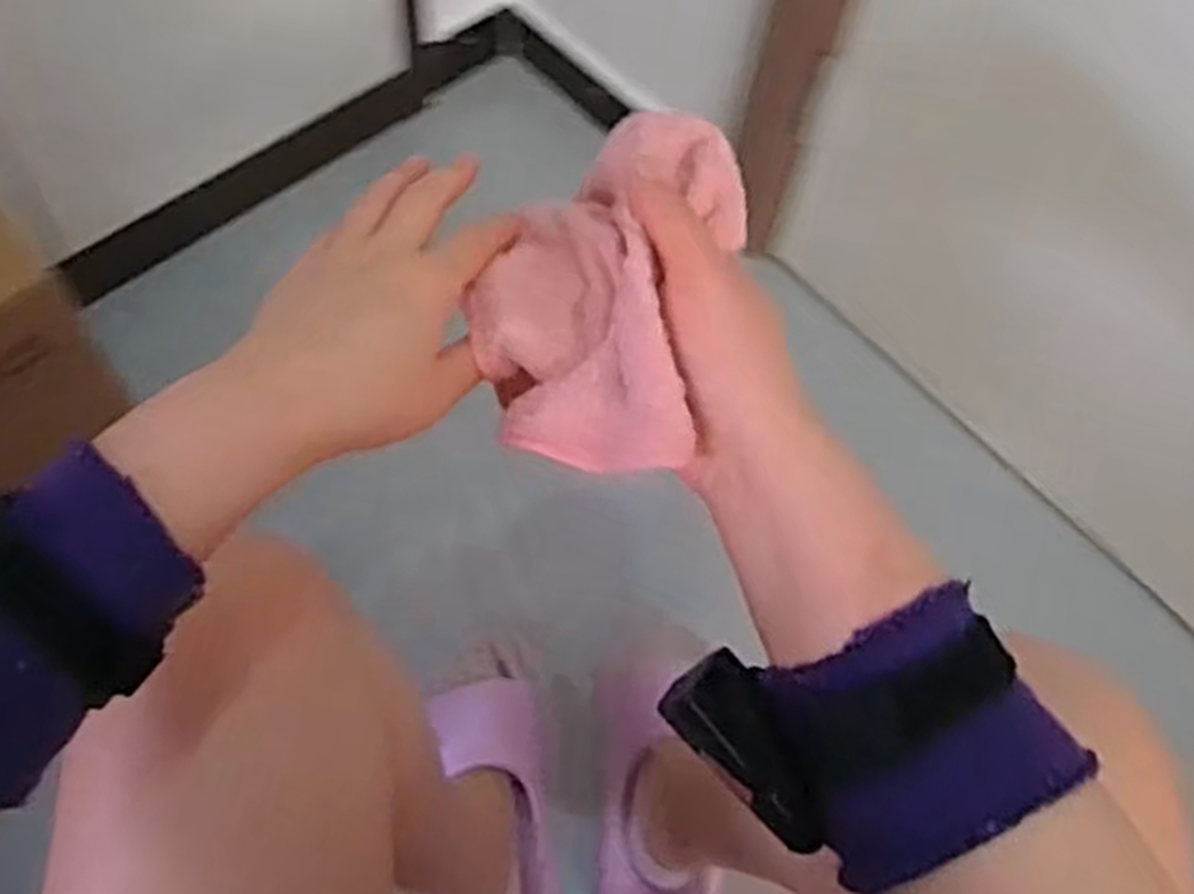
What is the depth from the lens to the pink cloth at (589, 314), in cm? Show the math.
Opposite edges: (629, 115), (629, 475)
Real size parallel to the image plane ≈ 14.6 cm
Size in pixels = 475 - 115 = 360 px
Focal length ≈ 1090 px
Distance = focal length · real size / size in pixels = 1090 · 14.6 / 360 = 44.2 cm
